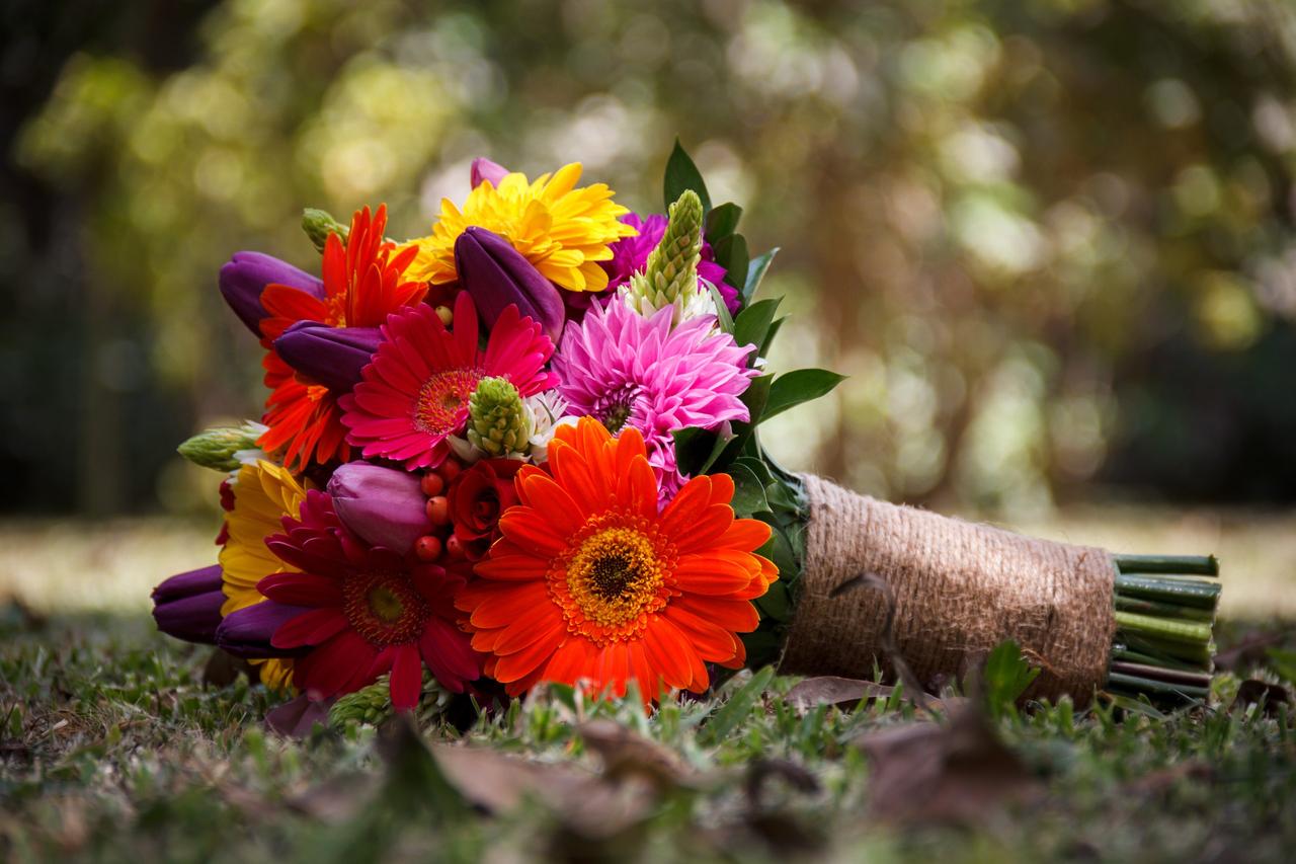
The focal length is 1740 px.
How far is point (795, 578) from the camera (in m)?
0.601
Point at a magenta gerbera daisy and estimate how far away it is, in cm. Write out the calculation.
Pixel: (363, 610)
Endpoints: (267, 543), (467, 683)
Size in pixels = √((467 - 267)² + (683 - 543)²) = 244 px
Physical size ≈ 7.9 cm
Depth = focal length · physical size / size in pixels = 1740 · 7.9 / 244 = 56.3 cm
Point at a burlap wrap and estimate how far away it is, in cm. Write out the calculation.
Pixel: (947, 595)
Endpoints: (804, 571), (1115, 623)
Size in pixels = √((1115 - 804)² + (623 - 571)²) = 315 px
Physical size ≈ 11.1 cm
Depth = focal length · physical size / size in pixels = 1740 · 11.1 / 315 = 61.3 cm
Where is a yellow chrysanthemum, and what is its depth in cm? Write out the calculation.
Pixel: (533, 227)
Endpoints: (411, 240), (632, 227)
Size in pixels = √((632 - 411)² + (240 - 227)²) = 221 px
Physical size ≈ 7.6 cm
Depth = focal length · physical size / size in pixels = 1740 · 7.6 / 221 = 59.8 cm
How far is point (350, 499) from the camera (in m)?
0.540
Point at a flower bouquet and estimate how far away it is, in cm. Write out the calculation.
Pixel: (596, 479)
Endpoints: (192, 440), (1211, 619)
Size in pixels = √((1211 - 192)² + (619 - 440)²) = 1035 px
Physical size ≈ 34.1 cm
Depth = focal length · physical size / size in pixels = 1740 · 34.1 / 1035 = 57.3 cm
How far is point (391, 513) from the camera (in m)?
0.545
